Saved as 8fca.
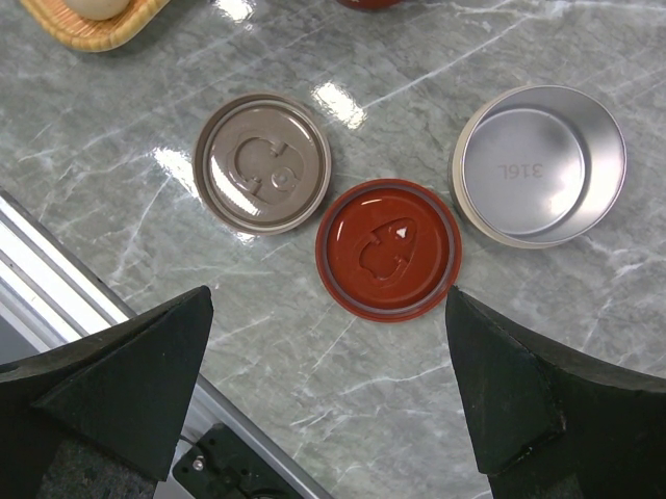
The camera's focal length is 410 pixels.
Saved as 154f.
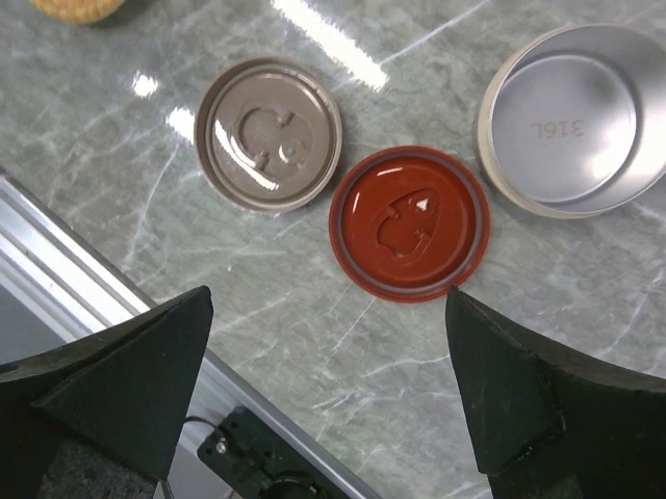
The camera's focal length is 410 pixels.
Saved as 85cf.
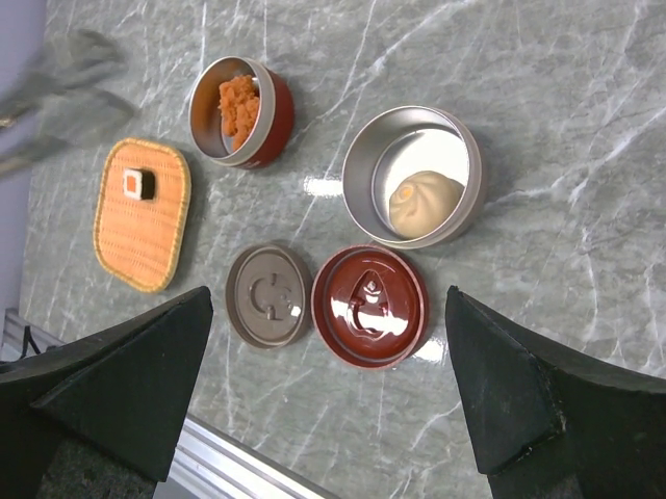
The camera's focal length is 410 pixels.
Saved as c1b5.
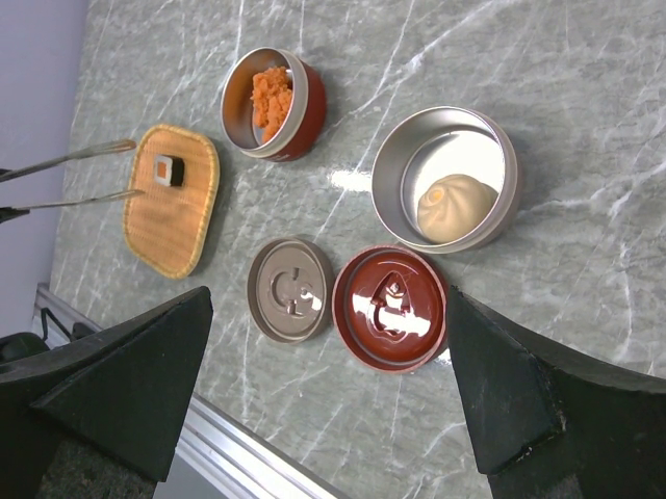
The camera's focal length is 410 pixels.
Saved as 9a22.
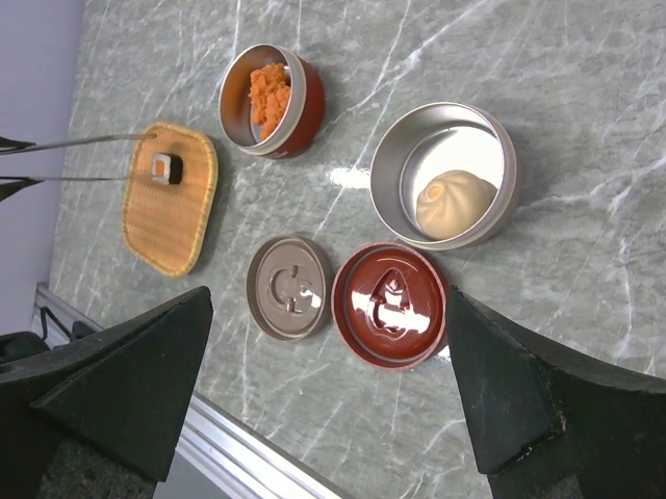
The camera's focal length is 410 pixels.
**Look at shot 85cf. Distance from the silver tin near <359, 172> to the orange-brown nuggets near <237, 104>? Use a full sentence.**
The direct distance between the orange-brown nuggets near <237, 104> and the silver tin near <359, 172> works out to 17.4 centimetres.

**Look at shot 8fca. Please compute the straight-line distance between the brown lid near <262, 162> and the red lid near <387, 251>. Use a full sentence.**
From the brown lid near <262, 162> to the red lid near <387, 251> it is 12.9 centimetres.

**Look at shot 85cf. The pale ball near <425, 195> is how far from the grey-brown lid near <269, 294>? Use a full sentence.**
The distance separating the grey-brown lid near <269, 294> and the pale ball near <425, 195> is roughly 22.3 centimetres.

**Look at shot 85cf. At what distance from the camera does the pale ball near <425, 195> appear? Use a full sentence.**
The range from the camera to the pale ball near <425, 195> is 31.7 centimetres.

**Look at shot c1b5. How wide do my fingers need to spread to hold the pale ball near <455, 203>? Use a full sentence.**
A grasp on the pale ball near <455, 203> requires a jaw opening of about 5.9 centimetres.

